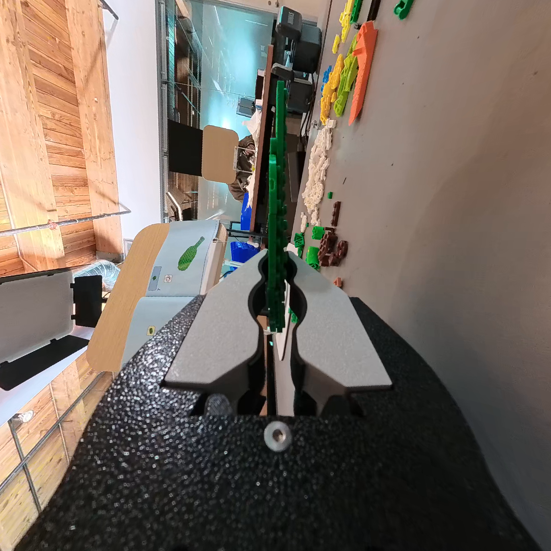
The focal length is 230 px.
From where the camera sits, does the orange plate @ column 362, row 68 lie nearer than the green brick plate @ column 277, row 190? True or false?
false
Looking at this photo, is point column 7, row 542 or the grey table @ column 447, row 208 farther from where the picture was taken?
point column 7, row 542
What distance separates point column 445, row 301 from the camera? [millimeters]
91
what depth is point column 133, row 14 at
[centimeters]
296.1
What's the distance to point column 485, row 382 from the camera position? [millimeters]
72
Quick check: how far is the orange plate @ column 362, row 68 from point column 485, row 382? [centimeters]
24.6
